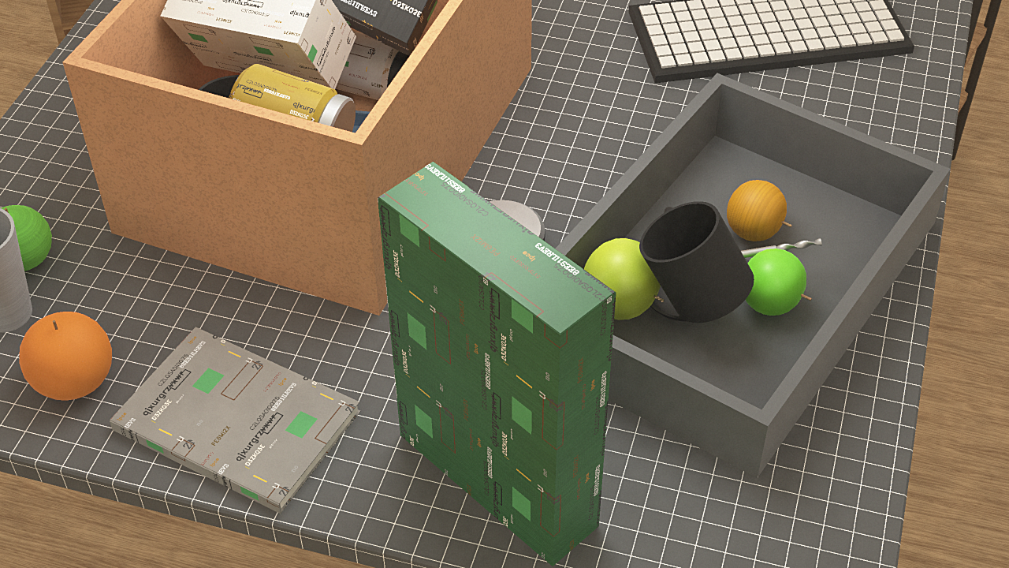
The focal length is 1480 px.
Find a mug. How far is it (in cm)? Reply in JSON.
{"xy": [701, 270], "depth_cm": 130.5}
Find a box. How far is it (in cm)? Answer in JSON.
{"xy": [265, 35], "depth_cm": 140.2}
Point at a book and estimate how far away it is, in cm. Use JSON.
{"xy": [236, 418], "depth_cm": 132.6}
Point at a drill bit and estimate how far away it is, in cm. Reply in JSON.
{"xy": [782, 246], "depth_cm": 142.1}
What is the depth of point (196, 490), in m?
1.291
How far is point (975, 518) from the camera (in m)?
2.264
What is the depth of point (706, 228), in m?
1.364
